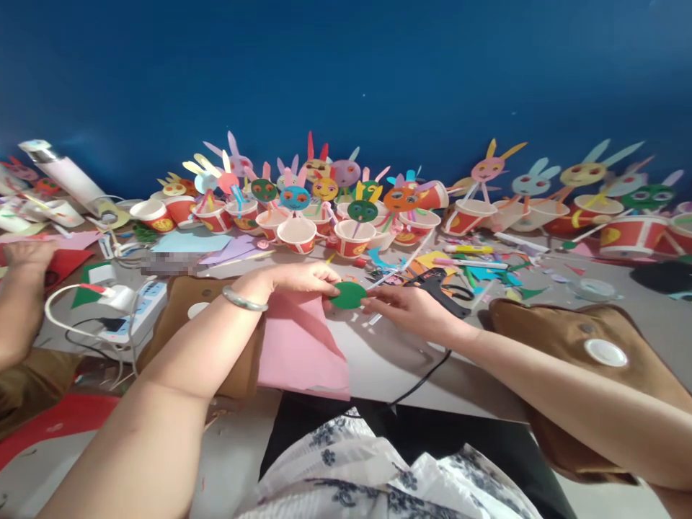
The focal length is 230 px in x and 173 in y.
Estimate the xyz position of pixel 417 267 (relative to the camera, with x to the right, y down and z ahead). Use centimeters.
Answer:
(13.2, 2.1, 48.5)

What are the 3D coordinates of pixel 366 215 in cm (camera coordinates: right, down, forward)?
(3.3, -10.2, 41.5)

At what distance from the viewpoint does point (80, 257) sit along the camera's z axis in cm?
39.1

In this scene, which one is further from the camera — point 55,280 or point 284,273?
point 55,280

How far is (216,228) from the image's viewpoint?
0.478 metres

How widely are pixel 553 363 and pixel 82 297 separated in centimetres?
68.6

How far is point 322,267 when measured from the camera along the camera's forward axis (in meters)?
0.331

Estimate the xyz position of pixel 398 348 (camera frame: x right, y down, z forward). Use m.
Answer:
(0.072, 0.172, 0.358)

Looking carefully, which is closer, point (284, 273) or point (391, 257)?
point (284, 273)

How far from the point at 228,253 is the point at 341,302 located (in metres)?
0.274

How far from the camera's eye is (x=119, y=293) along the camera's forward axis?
0.900ft

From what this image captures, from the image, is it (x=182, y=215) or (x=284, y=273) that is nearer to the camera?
(x=284, y=273)

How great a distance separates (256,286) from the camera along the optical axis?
10.98 inches

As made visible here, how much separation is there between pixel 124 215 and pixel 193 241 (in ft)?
0.845

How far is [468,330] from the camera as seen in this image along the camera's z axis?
28.1cm

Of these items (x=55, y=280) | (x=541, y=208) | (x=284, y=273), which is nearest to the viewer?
(x=284, y=273)

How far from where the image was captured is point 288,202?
387 mm

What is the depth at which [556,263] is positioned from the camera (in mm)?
550

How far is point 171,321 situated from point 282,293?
0.172 meters

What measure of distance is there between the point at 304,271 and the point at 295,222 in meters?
0.164

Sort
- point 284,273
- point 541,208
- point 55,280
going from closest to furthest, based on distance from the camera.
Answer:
point 284,273 < point 55,280 < point 541,208

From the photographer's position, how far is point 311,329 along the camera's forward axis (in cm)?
35.4

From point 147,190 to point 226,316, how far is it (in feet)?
2.184
